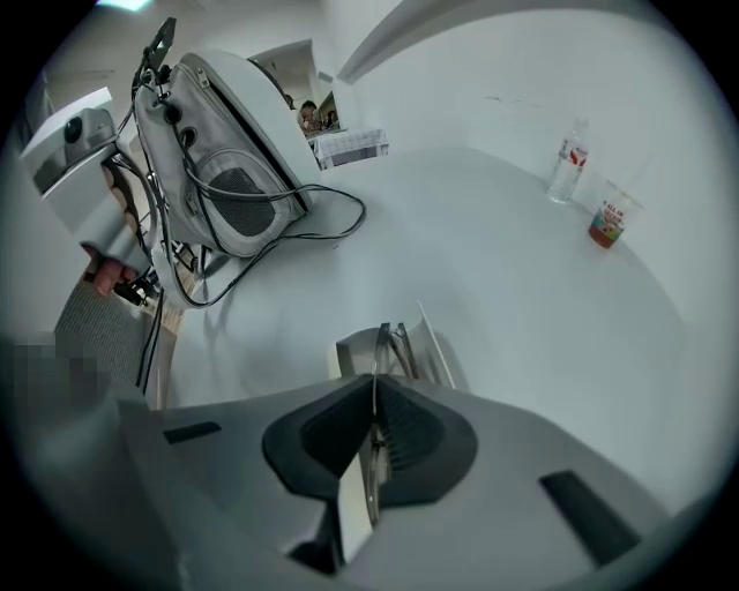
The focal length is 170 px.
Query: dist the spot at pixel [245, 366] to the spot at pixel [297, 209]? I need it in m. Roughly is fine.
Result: Best guess: 0.28 m.
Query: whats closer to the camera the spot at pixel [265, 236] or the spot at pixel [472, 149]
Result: The spot at pixel [265, 236].
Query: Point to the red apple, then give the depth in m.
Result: No red apple in view, so I can't say.
